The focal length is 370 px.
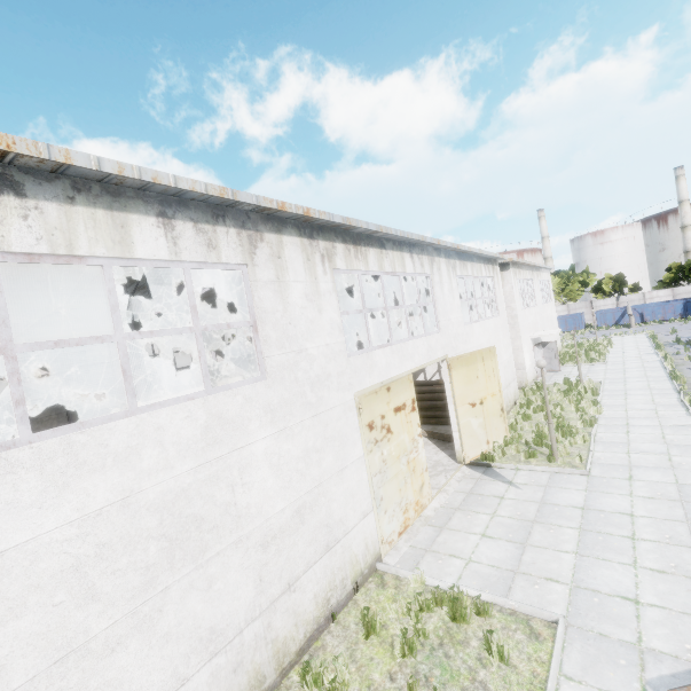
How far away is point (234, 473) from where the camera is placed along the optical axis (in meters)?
5.89

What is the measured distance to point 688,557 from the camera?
7.21 metres

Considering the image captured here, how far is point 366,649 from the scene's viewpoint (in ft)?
21.3

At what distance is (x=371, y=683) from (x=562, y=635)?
315 cm

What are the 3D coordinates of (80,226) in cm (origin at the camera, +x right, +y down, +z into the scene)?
(-328, -148, 457)

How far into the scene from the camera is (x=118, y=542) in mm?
4550

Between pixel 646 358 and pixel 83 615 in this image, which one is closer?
pixel 83 615

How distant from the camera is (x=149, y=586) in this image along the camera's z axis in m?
4.77

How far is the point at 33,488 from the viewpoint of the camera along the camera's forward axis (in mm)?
3987

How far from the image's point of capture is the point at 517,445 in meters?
13.4

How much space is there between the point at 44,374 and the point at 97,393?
2394mm

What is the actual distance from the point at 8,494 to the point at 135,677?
2.76 metres

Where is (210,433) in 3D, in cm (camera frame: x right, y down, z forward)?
(-206, 134, 564)

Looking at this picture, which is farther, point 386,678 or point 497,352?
point 497,352

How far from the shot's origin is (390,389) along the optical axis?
9772mm

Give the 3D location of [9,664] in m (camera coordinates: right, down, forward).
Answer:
(-3.31, 3.14, 3.72)

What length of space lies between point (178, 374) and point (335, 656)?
19.0 m

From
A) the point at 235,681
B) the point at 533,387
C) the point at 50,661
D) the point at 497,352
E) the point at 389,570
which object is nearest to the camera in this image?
the point at 50,661

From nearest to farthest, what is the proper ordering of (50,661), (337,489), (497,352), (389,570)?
(50,661)
(337,489)
(389,570)
(497,352)

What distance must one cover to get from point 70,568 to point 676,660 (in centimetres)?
824

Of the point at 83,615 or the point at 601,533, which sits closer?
the point at 83,615

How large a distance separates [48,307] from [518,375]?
956 inches

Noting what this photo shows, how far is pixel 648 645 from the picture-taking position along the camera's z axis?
5.65m
